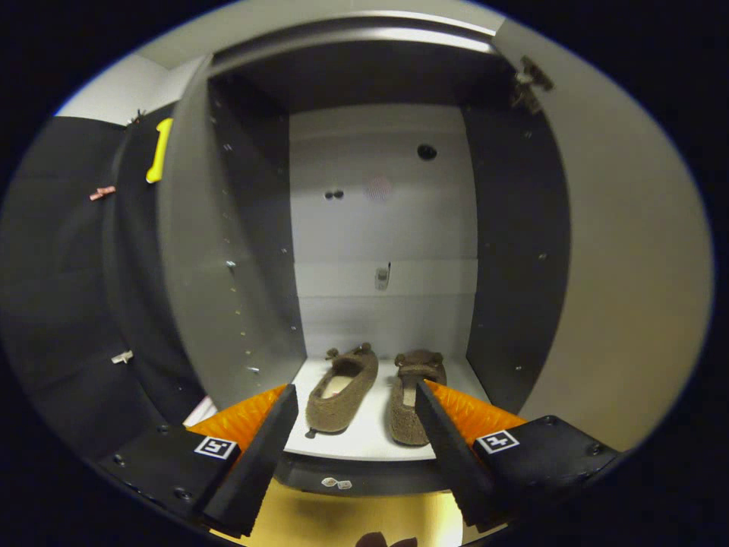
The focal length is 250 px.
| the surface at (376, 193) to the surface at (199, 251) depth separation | 226 mm |
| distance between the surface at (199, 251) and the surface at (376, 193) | 321 mm |
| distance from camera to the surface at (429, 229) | 428 mm |
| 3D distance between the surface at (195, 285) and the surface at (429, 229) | 374 mm |
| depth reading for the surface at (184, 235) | 179 mm |
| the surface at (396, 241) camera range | 438 mm |
